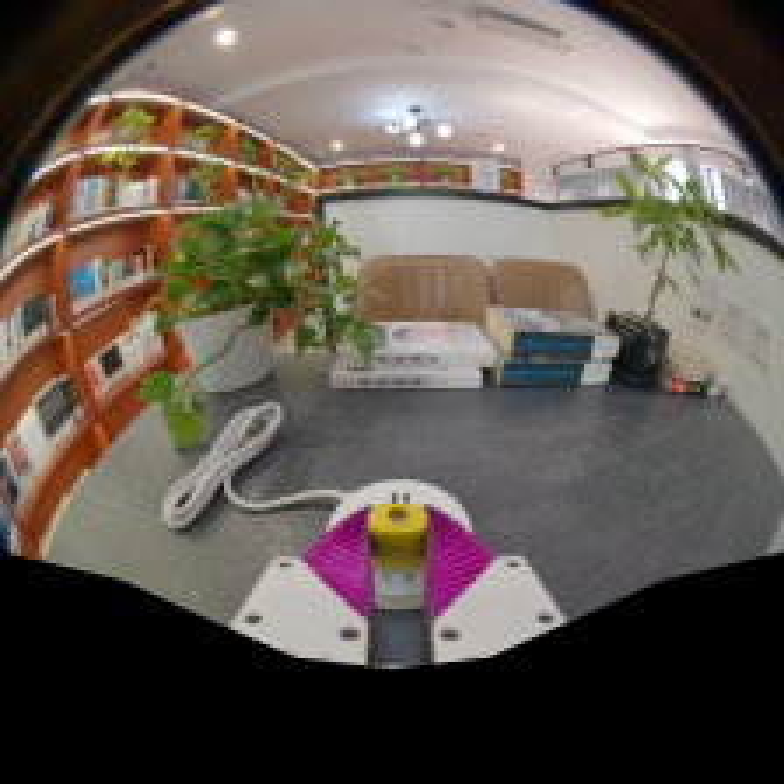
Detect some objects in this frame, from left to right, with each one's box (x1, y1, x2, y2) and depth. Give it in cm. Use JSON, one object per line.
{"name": "green plant", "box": [140, 200, 378, 448], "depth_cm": 31.7}
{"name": "white plant pot", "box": [175, 304, 273, 392], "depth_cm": 43.7}
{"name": "green plant", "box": [238, 136, 259, 200], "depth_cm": 181.4}
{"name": "white book", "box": [329, 354, 483, 388], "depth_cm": 42.4}
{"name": "green plant", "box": [336, 168, 360, 189], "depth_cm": 384.8}
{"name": "white book", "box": [343, 322, 497, 371], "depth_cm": 44.1}
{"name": "brown leather chair", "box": [357, 256, 490, 326], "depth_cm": 87.2}
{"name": "green plant", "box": [382, 164, 406, 189], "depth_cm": 378.8}
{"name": "brown leather chair", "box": [490, 259, 592, 318], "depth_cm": 93.1}
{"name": "black plant pot", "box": [606, 312, 668, 385], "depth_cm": 36.7}

